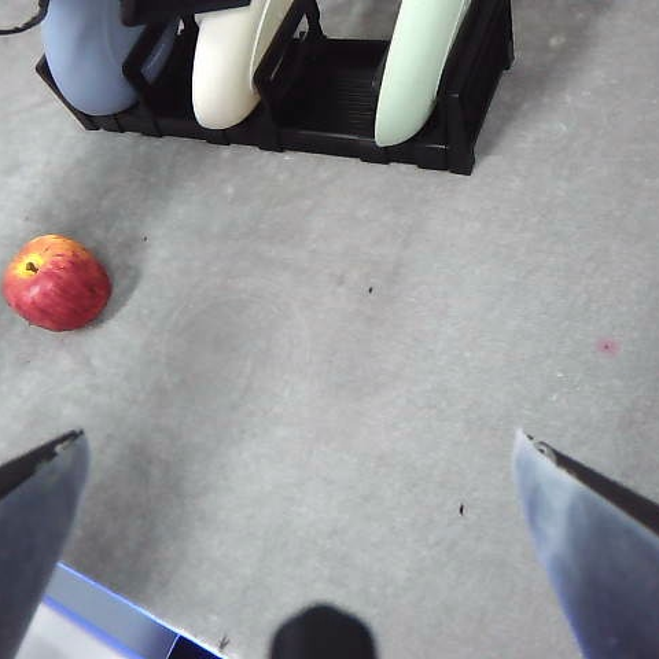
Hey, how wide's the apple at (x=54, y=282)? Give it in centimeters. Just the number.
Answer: 7.6
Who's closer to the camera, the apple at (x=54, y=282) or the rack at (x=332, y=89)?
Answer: apple
